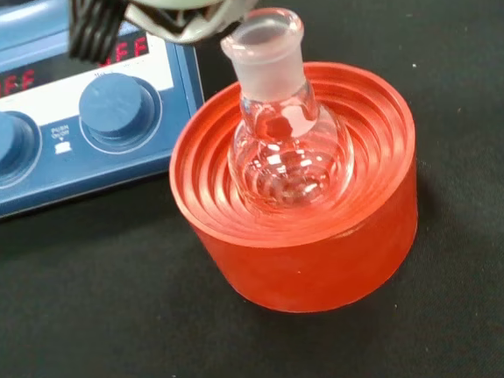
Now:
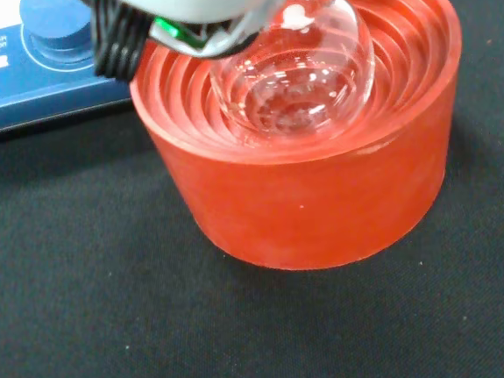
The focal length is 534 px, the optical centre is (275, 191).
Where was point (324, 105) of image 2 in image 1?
[316, 184]
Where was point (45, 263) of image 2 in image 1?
[108, 308]
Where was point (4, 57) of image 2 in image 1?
[67, 143]
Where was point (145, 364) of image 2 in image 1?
out of view
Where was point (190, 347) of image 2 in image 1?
[221, 375]
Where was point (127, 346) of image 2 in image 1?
[174, 375]
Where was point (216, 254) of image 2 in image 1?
[239, 300]
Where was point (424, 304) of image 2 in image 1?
[396, 339]
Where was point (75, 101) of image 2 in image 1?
[125, 175]
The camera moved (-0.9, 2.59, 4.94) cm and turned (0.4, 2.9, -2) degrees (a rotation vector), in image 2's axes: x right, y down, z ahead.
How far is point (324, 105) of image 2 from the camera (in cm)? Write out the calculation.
Match in image 1: (316, 184)
Lens distortion: small
Without the rotation = (316, 184) rotated by (-0.4, -2.9, 2) degrees = (289, 189)
Shift in y = 189 - 105 = 84 px
Pixels from centre = 189 - 191 = -2 px
Depth = (focal length * move down - pixels from centre * move ahead) / shift = (534 * 2.59 - (-2) * 4.94) / 84 = (1383.06 - (-9.88)) / 84 = 1392.94 / 84 = 16.6 cm
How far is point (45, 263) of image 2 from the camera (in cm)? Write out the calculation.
Match in image 1: (108, 308)
Lens distortion: small
Without the rotation = (108, 308) rotated by (-0.4, -2.9, 2) degrees = (73, 308)
Shift in y = 308 - 263 = 45 px
Pixels from centre = 308 - 191 = 117 px
Depth = (focal length * move down - pixels from centre * move ahead) / shift = (534 * 2.59 - 117 * 4.94) / 45 = (1383.06 - 577.98) / 45 = 805.08 / 45 = 17.9 cm
